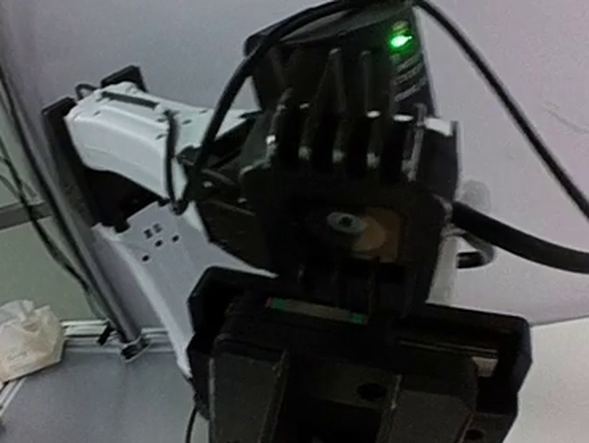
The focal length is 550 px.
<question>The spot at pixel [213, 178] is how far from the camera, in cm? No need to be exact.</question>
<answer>27 cm.</answer>
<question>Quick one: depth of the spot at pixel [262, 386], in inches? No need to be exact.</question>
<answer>5 in.</answer>
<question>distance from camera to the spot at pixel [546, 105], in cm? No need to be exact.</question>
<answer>56 cm.</answer>
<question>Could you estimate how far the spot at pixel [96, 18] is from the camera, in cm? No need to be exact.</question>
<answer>59 cm.</answer>
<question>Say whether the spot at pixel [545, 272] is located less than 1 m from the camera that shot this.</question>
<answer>Yes.</answer>
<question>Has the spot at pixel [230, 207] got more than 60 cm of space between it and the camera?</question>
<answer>No.</answer>
